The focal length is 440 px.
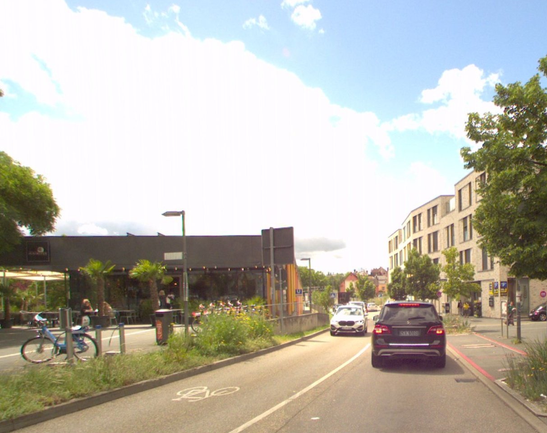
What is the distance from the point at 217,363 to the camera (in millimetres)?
11296

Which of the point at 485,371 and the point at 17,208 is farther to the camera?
the point at 17,208

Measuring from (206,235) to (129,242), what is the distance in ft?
12.0

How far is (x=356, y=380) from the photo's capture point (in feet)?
30.1

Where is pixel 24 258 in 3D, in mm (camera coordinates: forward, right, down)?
(24357, -11360, 2264)

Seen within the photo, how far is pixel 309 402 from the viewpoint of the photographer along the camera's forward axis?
22.5ft

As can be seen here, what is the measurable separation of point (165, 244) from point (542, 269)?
801 inches

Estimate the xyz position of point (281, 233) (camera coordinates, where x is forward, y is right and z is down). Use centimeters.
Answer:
(2241, 53, 81)

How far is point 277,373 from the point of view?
399 inches

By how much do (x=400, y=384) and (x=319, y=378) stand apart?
191 centimetres

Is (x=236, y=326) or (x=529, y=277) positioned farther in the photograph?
(x=236, y=326)

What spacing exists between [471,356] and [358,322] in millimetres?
10675

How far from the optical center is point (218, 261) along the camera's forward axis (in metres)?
23.7

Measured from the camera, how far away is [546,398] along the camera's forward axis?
18.1 feet

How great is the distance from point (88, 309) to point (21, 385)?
18.0 meters

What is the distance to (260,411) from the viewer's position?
6.53m

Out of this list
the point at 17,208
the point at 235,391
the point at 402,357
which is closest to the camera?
the point at 235,391

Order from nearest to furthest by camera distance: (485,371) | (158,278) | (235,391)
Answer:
1. (235,391)
2. (485,371)
3. (158,278)

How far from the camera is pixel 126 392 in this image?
8223 millimetres

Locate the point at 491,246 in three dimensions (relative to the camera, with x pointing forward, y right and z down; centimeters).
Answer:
(689, 369, 41)

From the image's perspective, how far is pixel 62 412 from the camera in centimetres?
697

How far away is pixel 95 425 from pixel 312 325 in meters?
20.5

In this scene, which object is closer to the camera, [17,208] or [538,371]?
[538,371]
